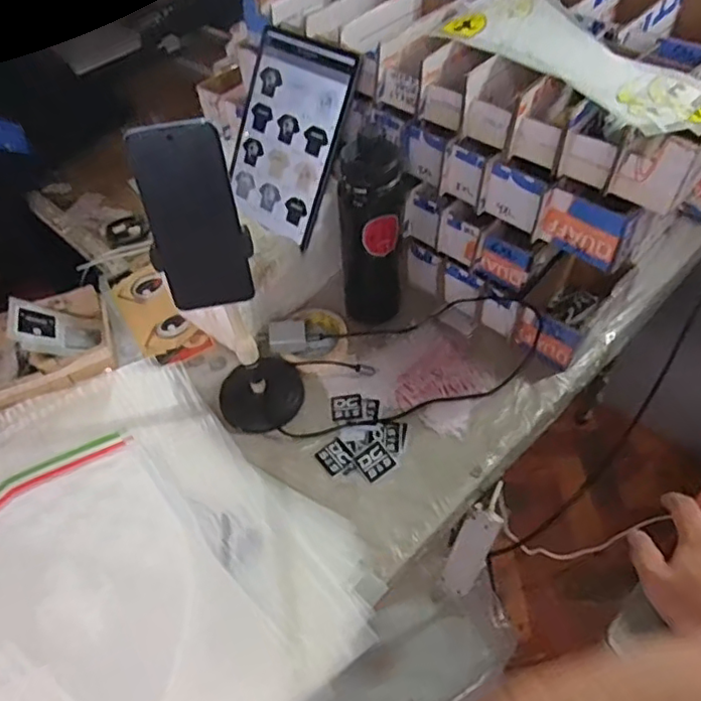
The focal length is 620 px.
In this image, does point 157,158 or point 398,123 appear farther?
point 398,123

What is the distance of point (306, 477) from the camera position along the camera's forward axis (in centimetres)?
73.2

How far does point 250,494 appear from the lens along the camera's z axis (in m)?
0.716

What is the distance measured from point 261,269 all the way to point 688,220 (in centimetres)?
67.5

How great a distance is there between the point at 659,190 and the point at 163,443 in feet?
2.022

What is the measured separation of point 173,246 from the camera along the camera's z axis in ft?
1.805

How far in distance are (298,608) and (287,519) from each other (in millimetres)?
101

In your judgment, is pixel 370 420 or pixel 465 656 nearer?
pixel 370 420

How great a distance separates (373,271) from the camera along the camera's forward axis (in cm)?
81.4

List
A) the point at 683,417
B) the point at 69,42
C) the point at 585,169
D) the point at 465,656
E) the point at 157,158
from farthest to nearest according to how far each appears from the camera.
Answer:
the point at 683,417
the point at 69,42
the point at 465,656
the point at 585,169
the point at 157,158

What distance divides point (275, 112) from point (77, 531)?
22.59 inches

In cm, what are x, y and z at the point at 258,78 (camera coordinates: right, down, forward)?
(-12.5, -36.9, 83.6)

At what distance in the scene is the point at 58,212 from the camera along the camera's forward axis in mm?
1128

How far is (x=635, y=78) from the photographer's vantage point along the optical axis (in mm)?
635

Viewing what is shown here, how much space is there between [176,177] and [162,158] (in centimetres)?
1.9

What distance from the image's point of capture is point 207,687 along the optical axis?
58.6 centimetres

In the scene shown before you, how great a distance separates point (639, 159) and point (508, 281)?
22.5 centimetres

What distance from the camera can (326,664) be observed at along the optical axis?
0.588m

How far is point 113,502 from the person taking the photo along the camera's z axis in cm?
69.9

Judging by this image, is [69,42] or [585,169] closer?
[585,169]

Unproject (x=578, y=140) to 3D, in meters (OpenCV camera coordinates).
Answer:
(0.234, -0.216, 0.634)

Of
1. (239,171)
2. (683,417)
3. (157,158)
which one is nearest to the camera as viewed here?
(157,158)

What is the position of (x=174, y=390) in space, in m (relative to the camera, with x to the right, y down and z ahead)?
(-0.234, 0.053, 0.821)
